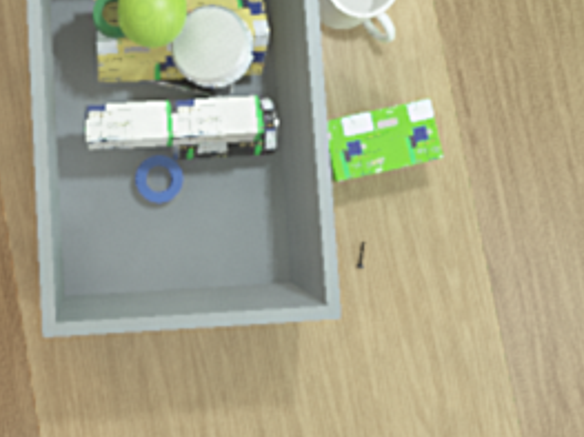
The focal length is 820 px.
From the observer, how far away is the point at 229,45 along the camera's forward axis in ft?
2.77

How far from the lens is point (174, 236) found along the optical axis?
1.00 meters

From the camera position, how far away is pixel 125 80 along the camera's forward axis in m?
0.94

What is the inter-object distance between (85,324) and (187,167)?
0.26m

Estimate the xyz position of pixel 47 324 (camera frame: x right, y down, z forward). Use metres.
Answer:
(-0.241, 0.108, 0.809)

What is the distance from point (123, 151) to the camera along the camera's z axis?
0.98 m

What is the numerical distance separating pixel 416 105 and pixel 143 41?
33.2cm

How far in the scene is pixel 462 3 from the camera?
183.2 cm

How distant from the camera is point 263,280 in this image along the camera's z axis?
1025 mm

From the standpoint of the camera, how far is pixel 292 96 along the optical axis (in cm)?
94.0

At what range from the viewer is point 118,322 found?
82.4 centimetres

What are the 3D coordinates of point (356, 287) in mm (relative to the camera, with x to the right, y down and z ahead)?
(75, 82, 1053)

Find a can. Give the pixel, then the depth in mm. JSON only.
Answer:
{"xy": [214, 47], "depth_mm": 848}
